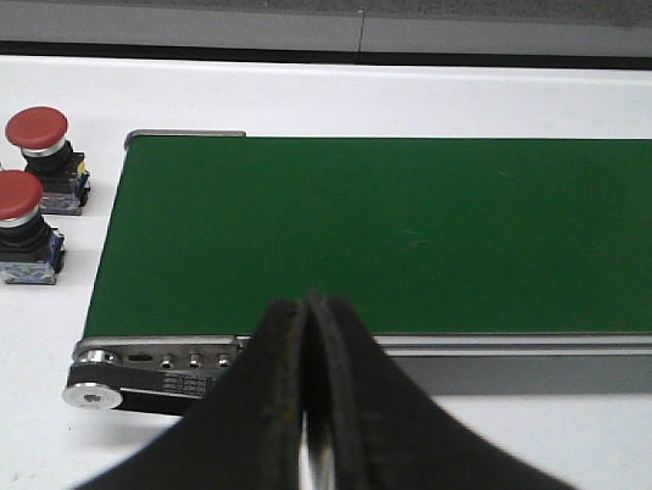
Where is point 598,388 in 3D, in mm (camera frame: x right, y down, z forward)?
(168, 87, 387)

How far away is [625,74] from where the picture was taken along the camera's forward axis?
589mm

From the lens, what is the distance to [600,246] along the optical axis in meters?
0.364

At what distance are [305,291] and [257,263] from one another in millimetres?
32

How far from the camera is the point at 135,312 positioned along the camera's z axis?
1.021 feet

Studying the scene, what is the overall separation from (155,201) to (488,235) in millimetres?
200

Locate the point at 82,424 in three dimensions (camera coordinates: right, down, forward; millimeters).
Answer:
(-138, 101, 345)

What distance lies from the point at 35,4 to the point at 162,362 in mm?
377

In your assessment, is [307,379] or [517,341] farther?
[517,341]

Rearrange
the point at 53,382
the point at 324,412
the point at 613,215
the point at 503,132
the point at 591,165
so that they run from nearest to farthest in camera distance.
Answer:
the point at 324,412, the point at 53,382, the point at 613,215, the point at 591,165, the point at 503,132

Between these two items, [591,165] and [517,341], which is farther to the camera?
[591,165]

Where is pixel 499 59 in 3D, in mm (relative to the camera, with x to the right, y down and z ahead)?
(168, -181, 582)

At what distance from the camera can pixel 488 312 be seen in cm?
33.0

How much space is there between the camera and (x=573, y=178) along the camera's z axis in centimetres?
39.8

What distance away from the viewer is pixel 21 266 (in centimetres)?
37.7

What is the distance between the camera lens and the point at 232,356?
0.309 m

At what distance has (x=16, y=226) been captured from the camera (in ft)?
1.148

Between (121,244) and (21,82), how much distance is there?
0.908 ft

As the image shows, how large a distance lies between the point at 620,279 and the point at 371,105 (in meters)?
0.266

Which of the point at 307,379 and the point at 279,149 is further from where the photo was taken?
the point at 279,149

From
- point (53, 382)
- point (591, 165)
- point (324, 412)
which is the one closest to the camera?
point (324, 412)

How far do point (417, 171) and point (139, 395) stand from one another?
0.705ft

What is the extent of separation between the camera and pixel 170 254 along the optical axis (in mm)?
336
